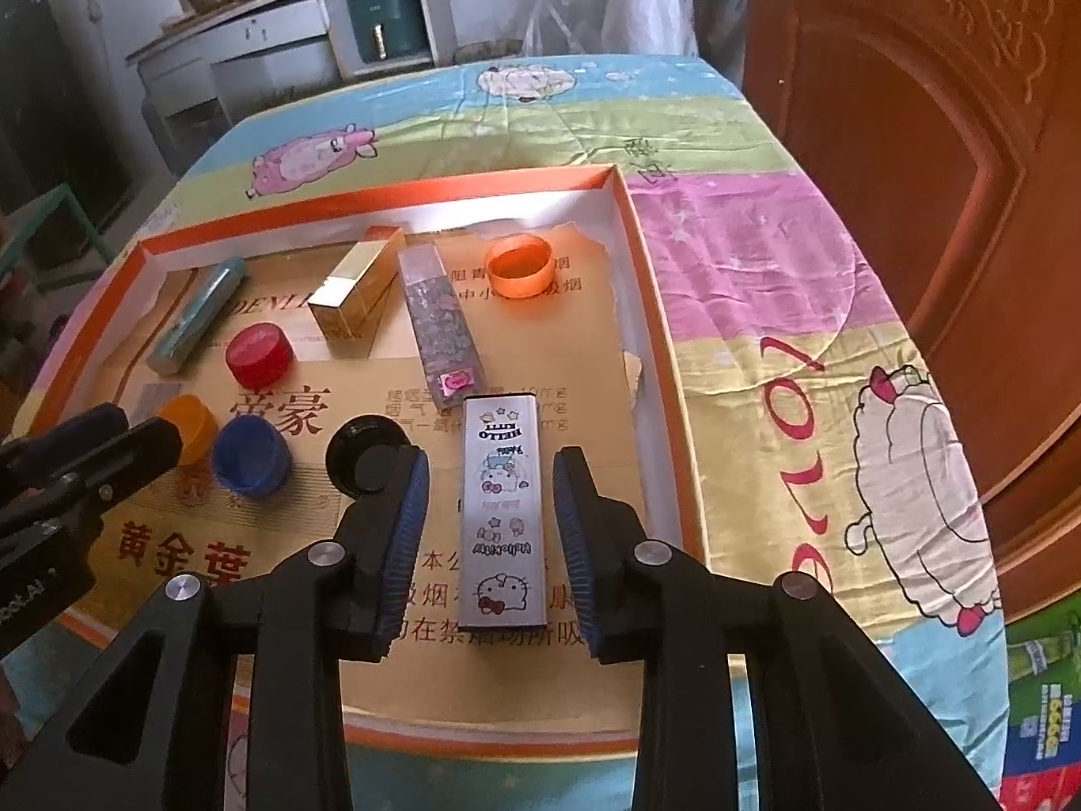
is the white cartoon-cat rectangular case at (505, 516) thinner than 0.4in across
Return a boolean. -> false
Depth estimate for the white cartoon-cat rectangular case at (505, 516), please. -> about 5.4in
